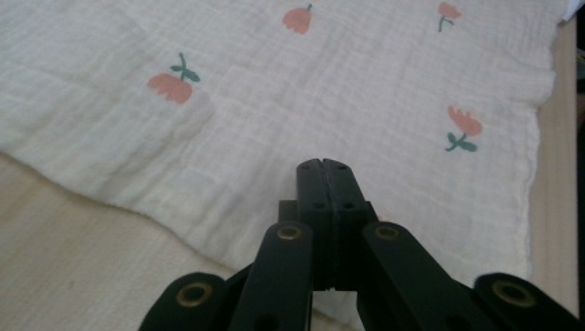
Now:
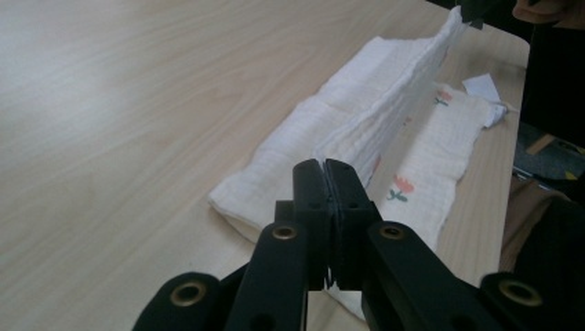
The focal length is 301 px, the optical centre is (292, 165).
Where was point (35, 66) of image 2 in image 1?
out of view
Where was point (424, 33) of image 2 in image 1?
out of view
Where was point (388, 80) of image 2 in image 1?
out of view
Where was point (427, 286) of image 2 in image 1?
on the gripper
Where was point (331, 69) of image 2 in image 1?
out of view
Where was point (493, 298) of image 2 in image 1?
on the gripper
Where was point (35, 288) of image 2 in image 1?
out of view
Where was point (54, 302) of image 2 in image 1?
out of view
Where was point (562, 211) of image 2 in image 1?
out of view
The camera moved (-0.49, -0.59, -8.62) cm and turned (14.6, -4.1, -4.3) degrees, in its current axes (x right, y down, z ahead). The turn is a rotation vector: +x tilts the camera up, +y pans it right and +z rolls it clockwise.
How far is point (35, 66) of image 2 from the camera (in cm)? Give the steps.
Same point in image 1: out of view, so can't triangulate
Estimated depth ≈ 25.3 cm
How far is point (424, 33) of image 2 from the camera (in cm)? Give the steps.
Same point in image 1: out of view, so can't triangulate
Estimated depth ≈ 42.6 cm
